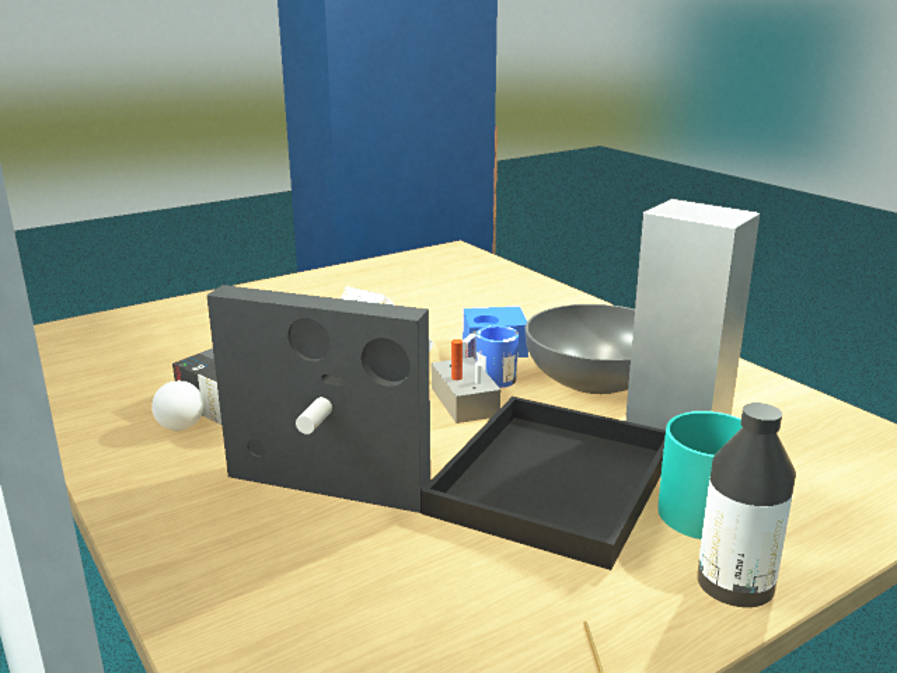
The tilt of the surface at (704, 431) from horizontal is 90 degrees.
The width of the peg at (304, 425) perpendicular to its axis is 0.018 metres.
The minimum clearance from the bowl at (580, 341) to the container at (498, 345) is 0.008 metres.
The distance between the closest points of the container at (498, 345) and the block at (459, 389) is 0.006 metres.
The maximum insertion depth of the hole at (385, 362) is 0.011 metres.
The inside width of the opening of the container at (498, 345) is 0.044 metres.
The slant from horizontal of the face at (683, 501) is 90 degrees.
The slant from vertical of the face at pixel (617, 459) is 90 degrees.
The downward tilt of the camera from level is 23 degrees.
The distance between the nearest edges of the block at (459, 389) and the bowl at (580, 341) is 0.064 metres.
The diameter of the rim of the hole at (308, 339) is 0.043 metres.
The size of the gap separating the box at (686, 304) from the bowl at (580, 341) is 0.014 metres.
